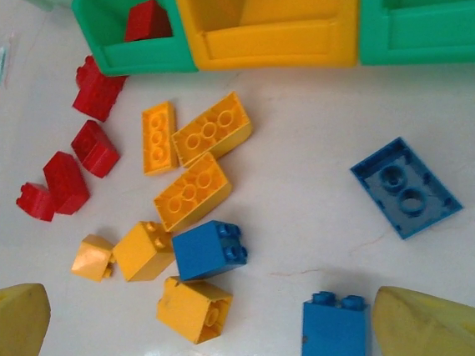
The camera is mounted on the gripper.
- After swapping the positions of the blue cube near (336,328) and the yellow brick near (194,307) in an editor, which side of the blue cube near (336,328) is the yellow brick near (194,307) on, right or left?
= right
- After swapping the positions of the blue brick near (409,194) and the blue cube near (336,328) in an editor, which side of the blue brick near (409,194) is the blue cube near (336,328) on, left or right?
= right
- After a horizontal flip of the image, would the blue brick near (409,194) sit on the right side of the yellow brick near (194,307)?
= no
